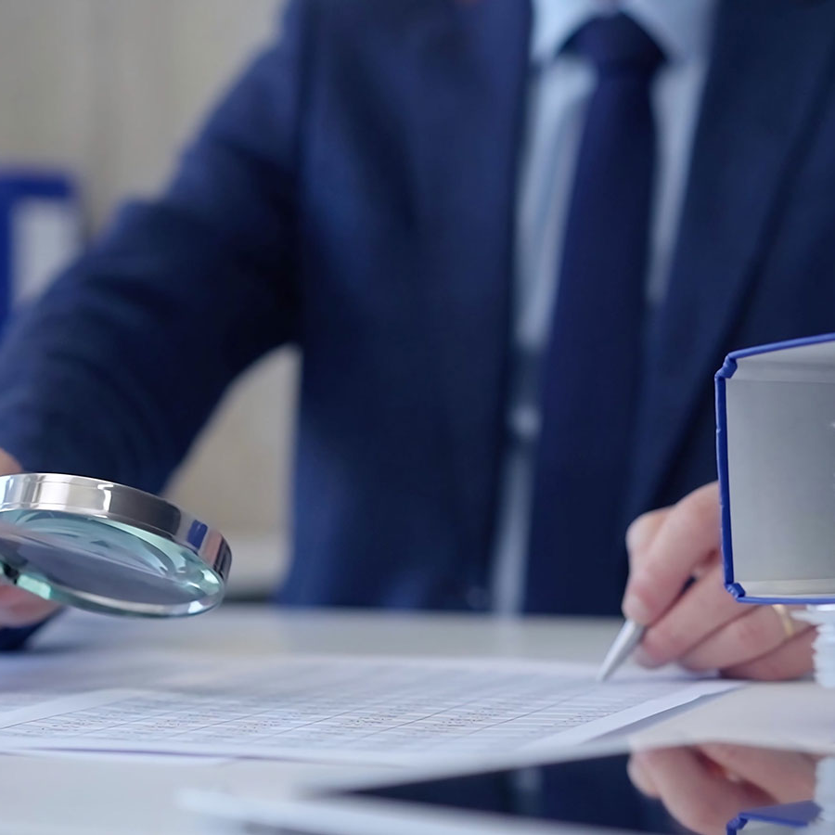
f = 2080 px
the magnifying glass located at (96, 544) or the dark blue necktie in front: the magnifying glass
